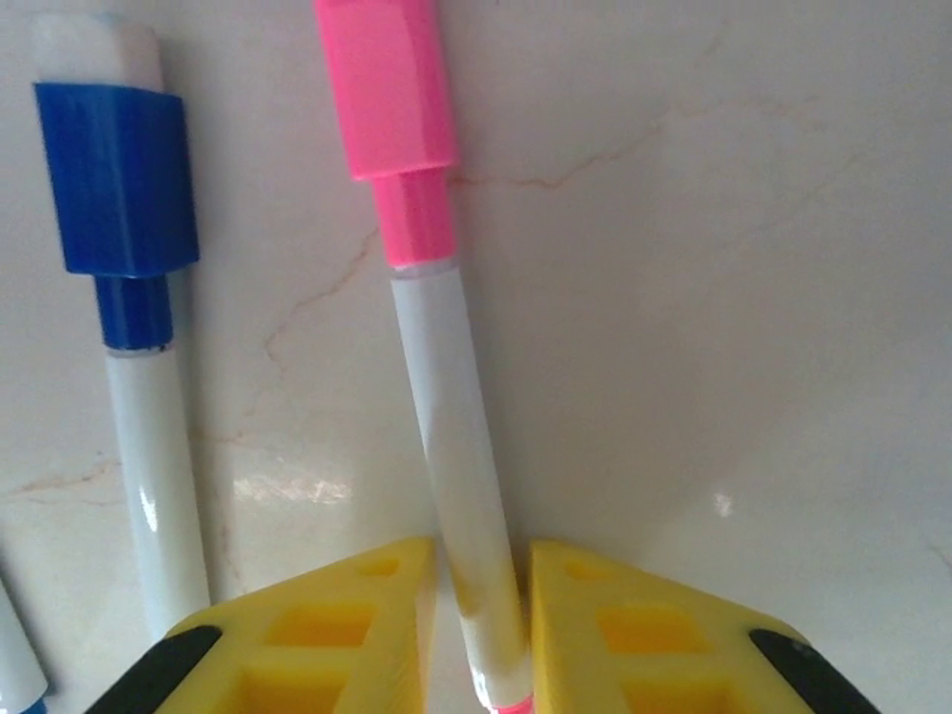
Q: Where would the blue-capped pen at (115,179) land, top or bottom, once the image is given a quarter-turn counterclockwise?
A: Bottom
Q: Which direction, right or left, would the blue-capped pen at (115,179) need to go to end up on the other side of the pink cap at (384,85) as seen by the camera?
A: Right
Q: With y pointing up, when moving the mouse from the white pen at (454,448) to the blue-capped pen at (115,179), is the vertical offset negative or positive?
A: Positive
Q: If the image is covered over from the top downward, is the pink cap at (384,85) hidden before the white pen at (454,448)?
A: Yes
